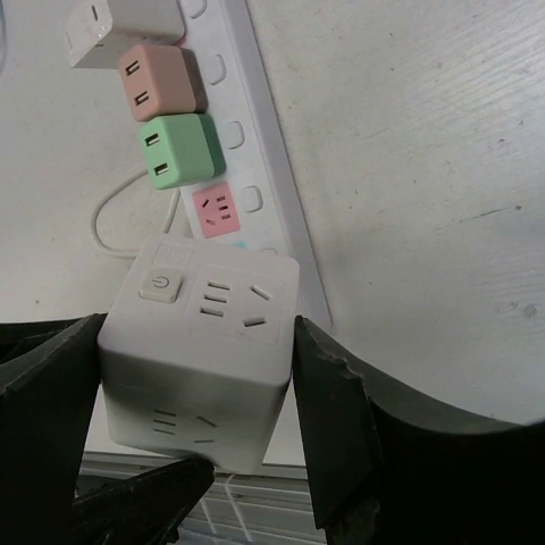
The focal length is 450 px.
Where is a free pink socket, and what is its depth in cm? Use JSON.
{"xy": [217, 210], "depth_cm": 30.6}
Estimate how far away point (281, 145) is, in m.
0.287
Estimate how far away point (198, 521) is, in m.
0.479
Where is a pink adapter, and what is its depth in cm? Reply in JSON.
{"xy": [158, 76], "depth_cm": 25.6}
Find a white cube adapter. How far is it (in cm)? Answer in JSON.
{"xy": [199, 341], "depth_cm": 13.4}
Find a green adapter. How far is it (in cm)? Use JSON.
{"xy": [177, 153], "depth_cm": 26.0}
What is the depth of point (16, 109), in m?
0.478
